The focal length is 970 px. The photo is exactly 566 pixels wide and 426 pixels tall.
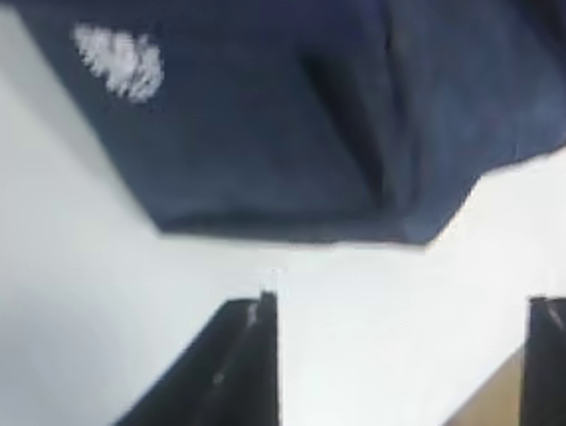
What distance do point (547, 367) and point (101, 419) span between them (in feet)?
0.72

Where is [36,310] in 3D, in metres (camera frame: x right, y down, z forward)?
(-0.070, 0.027, 0.295)

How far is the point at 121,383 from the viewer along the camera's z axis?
0.31 m

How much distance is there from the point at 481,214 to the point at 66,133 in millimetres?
176

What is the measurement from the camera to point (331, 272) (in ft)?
1.16

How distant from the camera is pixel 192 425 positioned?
0.09 m

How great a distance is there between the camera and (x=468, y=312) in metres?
0.39

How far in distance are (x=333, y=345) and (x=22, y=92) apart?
0.14m

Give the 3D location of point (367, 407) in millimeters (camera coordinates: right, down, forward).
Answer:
(31, 70, 361)

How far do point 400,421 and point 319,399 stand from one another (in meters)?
0.04

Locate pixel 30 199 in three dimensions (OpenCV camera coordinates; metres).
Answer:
(-0.072, -0.005, 0.293)

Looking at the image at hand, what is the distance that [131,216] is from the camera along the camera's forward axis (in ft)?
1.01

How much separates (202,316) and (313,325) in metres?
0.04

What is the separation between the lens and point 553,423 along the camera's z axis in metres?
0.10

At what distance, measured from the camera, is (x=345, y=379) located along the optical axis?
0.35 metres

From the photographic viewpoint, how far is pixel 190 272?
319 millimetres

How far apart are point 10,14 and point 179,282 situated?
0.315 ft

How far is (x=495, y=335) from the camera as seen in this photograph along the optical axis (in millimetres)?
396
